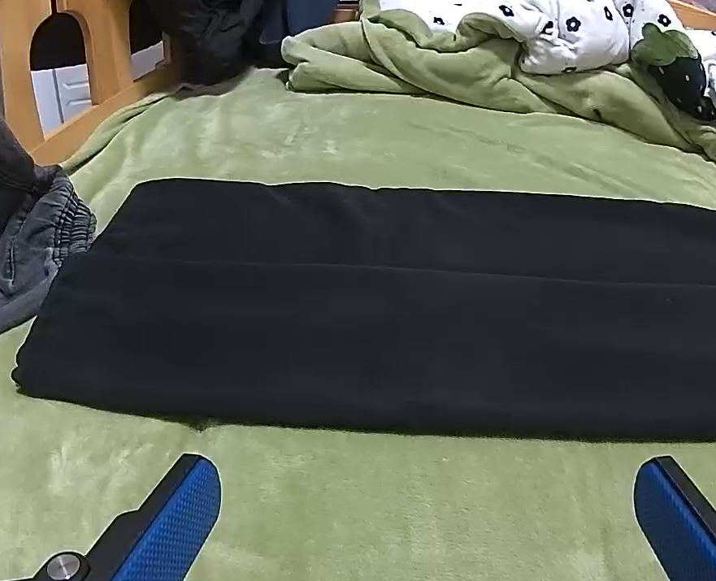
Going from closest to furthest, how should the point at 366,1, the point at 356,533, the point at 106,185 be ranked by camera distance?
1. the point at 356,533
2. the point at 106,185
3. the point at 366,1

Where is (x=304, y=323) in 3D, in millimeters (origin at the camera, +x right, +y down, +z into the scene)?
(-38, 23, 352)

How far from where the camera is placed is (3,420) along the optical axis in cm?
28.6

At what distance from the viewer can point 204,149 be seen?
641 millimetres

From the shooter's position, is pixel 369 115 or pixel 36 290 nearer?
pixel 36 290

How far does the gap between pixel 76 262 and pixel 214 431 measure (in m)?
0.204

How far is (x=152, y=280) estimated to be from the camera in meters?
0.380

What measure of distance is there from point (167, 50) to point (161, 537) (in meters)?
1.007

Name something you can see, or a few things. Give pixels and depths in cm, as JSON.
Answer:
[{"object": "black pants", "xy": [436, 314], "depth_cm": 35.4}]

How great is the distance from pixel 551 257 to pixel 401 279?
6.11 inches

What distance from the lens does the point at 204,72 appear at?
861 mm

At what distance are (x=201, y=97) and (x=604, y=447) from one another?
0.837 m

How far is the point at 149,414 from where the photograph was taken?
305mm

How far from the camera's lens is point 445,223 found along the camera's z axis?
47.9 cm

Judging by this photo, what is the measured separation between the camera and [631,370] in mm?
311

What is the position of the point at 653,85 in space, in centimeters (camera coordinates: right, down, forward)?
(50.0, -37.0, 71.0)

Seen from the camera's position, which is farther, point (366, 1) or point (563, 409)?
point (366, 1)

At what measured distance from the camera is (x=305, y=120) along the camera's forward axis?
725 millimetres
